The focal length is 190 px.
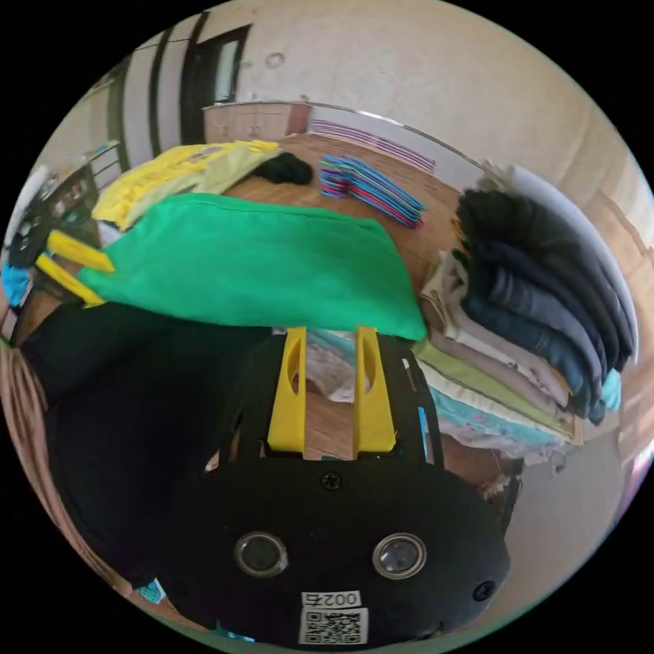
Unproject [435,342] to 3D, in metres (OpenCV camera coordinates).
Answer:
(0.178, 0.025, 0.291)

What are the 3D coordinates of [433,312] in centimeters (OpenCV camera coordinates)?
(19.3, -2.7, 32.2)

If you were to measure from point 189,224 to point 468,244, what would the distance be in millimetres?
517

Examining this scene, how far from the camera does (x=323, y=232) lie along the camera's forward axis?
387mm

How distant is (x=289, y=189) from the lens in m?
0.547

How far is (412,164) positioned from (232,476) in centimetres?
234.9

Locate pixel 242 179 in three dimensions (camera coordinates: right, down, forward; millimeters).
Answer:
(-303, -524, 543)

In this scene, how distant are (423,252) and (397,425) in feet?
1.917

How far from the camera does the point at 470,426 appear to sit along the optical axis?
0.360m

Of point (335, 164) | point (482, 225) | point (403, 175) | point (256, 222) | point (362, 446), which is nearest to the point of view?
point (362, 446)

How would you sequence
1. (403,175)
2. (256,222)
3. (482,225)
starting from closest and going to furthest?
(482,225) < (256,222) < (403,175)

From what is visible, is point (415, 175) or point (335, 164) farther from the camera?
point (415, 175)

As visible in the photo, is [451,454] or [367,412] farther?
[451,454]

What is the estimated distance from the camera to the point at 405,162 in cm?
145.1

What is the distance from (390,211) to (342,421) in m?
0.871

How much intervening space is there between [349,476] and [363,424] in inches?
0.89

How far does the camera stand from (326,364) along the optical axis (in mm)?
430

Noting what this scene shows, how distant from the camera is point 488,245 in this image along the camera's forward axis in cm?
15.1

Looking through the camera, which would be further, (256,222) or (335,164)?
(335,164)

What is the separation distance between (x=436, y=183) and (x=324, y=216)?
1647 millimetres

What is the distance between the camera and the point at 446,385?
0.338 m

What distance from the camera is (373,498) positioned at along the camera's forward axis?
0.127 feet

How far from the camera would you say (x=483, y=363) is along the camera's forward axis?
0.893 ft
